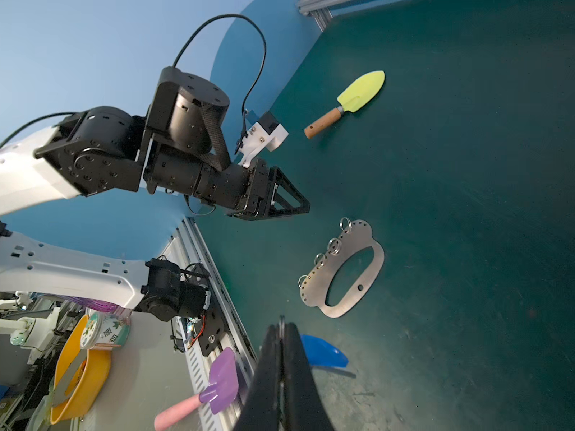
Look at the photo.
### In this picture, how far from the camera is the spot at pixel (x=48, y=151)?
Along the camera's viewing axis, the spot at pixel (x=48, y=151) is 20.3 cm out.

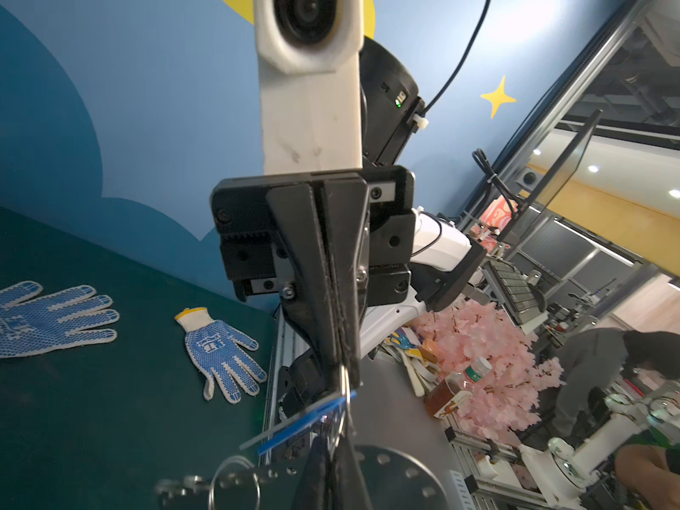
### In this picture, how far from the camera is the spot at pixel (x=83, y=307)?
Along the camera's viewing axis, the spot at pixel (x=83, y=307) is 46.9 cm out.

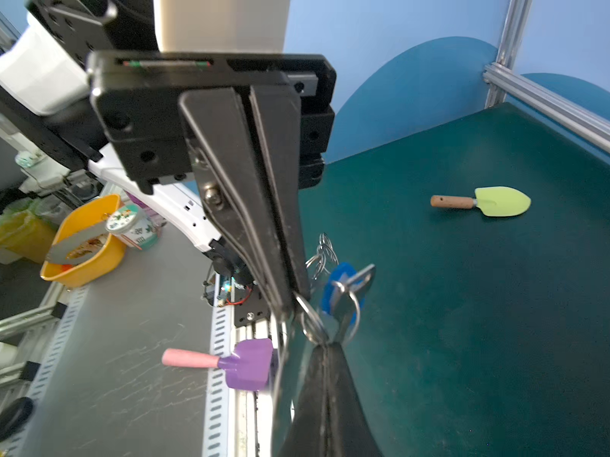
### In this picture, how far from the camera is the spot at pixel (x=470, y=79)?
Along the camera's viewing axis, the spot at pixel (x=470, y=79) is 65.3 cm out.

